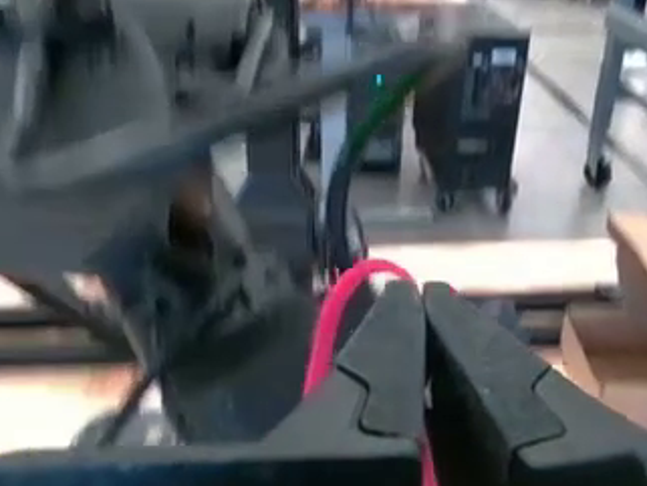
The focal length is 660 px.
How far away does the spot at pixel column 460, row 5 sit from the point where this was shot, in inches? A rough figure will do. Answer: Its depth is about 81 inches.
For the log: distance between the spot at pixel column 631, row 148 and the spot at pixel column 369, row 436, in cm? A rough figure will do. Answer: About 311 centimeters, straight-line.
